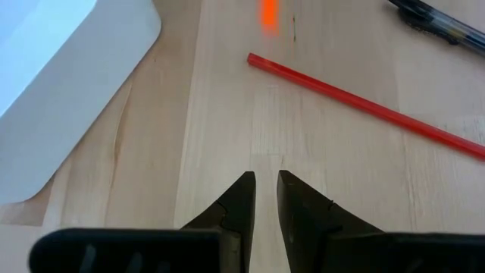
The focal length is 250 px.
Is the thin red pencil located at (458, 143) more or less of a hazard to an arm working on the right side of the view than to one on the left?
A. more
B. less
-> A
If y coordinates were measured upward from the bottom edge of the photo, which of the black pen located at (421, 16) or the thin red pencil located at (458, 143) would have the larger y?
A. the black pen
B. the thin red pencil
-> A
